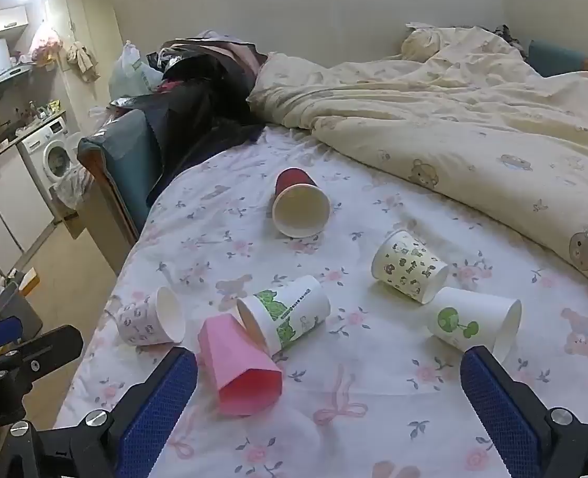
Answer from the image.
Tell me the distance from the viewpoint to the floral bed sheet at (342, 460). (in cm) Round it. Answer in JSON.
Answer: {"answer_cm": 22}
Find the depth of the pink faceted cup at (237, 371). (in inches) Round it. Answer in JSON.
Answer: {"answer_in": 10}
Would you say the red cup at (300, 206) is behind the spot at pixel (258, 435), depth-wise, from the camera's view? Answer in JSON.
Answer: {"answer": true}
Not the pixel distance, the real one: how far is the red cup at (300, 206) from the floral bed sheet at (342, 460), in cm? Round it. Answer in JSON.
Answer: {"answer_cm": 35}
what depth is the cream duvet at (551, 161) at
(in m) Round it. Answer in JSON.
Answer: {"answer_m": 0.38}
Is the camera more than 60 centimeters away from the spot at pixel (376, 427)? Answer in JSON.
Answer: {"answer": false}
